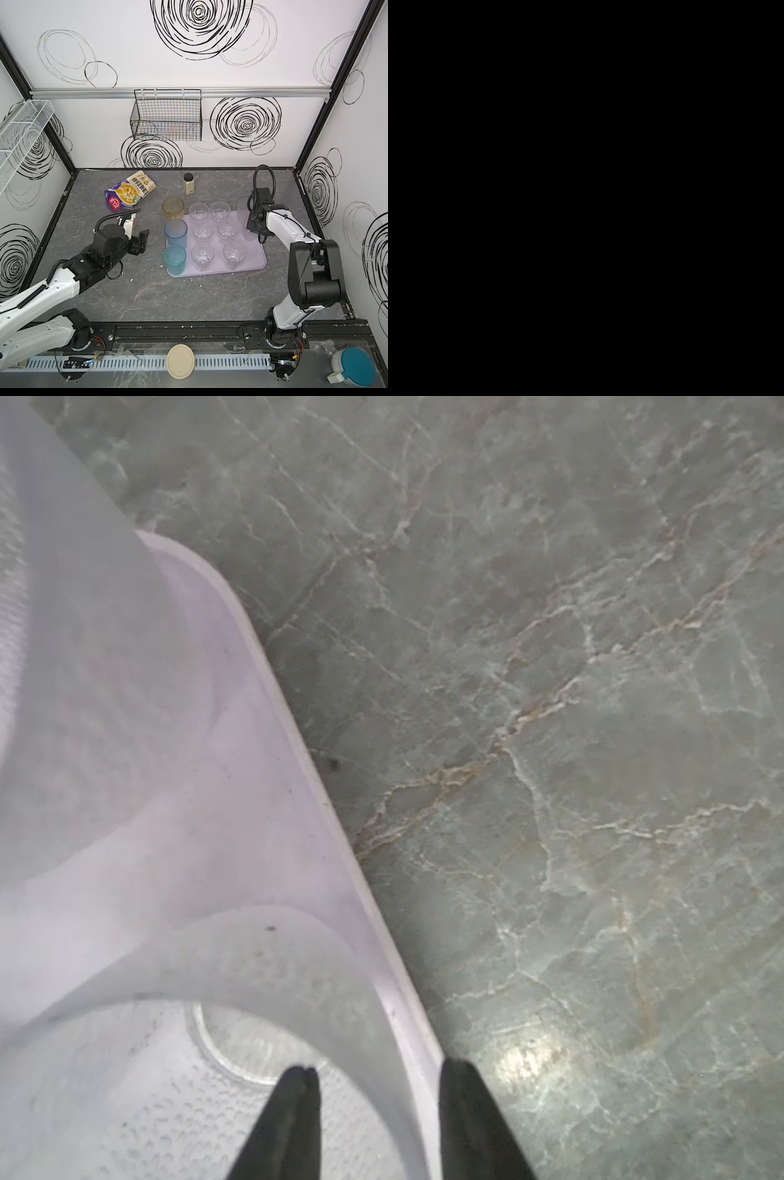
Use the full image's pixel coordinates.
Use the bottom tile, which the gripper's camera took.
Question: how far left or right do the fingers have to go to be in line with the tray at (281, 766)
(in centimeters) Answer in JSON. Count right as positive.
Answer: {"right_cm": -2.4}

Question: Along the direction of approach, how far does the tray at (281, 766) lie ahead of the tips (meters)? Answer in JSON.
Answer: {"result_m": 0.074}

